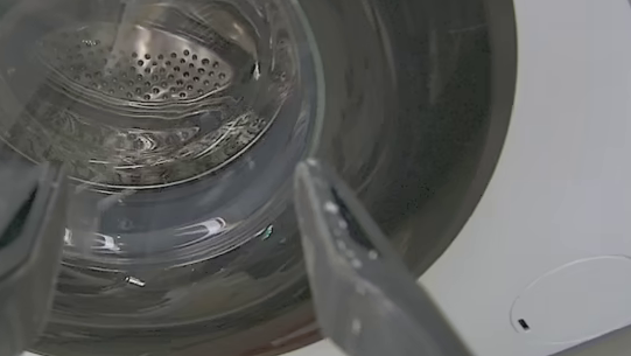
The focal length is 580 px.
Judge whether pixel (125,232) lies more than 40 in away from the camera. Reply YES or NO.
NO

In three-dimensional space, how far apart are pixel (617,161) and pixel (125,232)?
14.3 in

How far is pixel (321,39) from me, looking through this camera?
13.2 in

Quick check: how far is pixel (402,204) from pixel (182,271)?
7.1 in

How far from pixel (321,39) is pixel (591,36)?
6.3 in

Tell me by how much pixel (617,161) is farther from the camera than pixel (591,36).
3.0 in

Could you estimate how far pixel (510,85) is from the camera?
13.3 in

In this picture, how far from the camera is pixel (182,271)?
18.0 in

